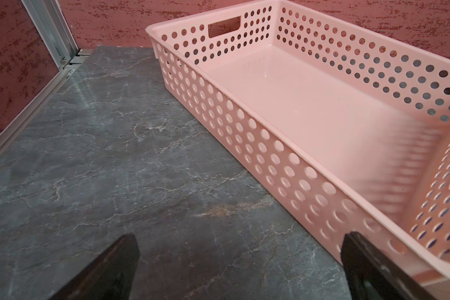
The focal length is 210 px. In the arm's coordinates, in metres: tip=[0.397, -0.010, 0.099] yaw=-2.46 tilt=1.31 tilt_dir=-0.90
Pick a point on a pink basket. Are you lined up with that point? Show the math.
Pink basket: pixel (346, 117)
Spot straight below the gripper: (232, 295)
Gap right in the image: about 0.149 m
Gap up in the image: about 0.183 m
Image right, in the arm's axes = (cos(yaw), sin(yaw)) = (cos(-2.46), sin(-2.46)) = (-0.777, -0.630)
Image up, in the arm's axes = (-sin(yaw), cos(yaw)) = (0.630, -0.777)
Move = gap right * image right + gap up * image up = 0.149 * (-0.777, -0.630) + 0.183 * (0.630, -0.777) = (0.000, -0.236) m
Target = tip + move = (0.397, -0.010) + (0.000, -0.236) = (0.397, -0.246) m
Length of the move = sqrt(0.000^2 + (-0.236)^2) = 0.236 m
Lined up (within 0.02 m)? 0.236 >= 0.02, so no
